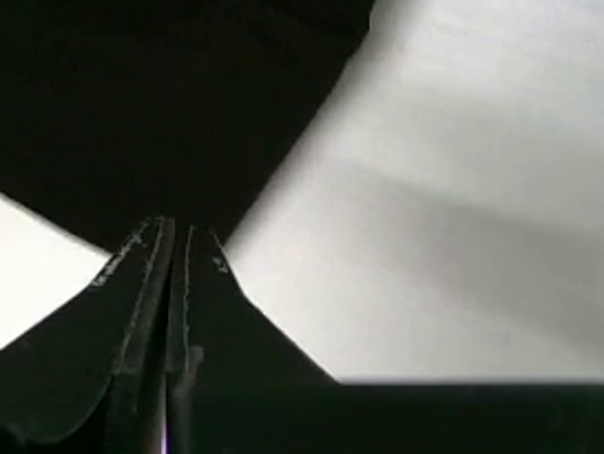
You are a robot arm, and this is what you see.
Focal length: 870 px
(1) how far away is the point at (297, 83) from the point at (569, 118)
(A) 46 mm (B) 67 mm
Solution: (B)
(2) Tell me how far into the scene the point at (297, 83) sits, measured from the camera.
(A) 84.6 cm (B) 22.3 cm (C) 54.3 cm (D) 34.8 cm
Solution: (B)
